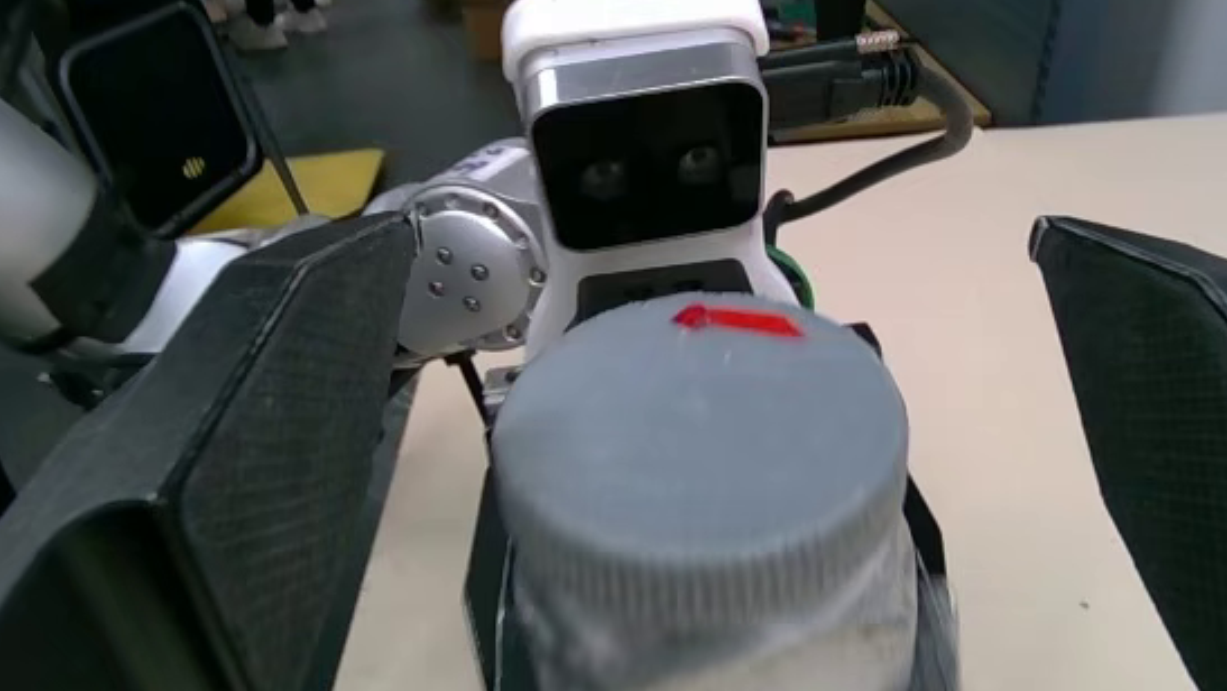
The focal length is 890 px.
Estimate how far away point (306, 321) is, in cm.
7.3
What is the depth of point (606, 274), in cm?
17.0
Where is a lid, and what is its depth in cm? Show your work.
Pixel: (705, 474)
Edge pixels: (494, 459), (905, 459)
Size in the image = 905 - 494 = 411 px
Real size ≈ 4.1 cm
Distance from the camera = focal length * real size / size in the image = 890 * 4.1 / 411 = 8.9 cm
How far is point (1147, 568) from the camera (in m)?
0.080
